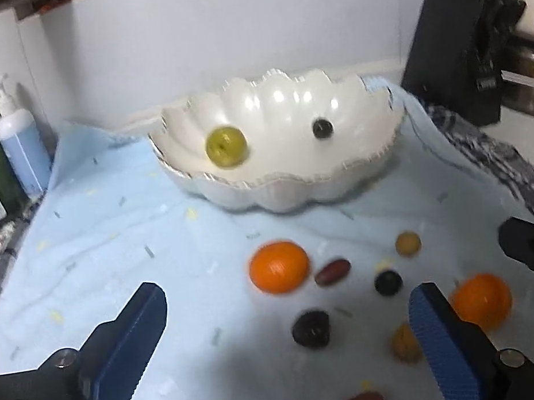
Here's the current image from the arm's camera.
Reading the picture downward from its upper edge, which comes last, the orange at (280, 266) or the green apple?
The orange
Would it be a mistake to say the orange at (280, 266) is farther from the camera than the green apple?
Yes
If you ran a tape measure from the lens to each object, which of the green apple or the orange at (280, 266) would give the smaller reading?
The orange
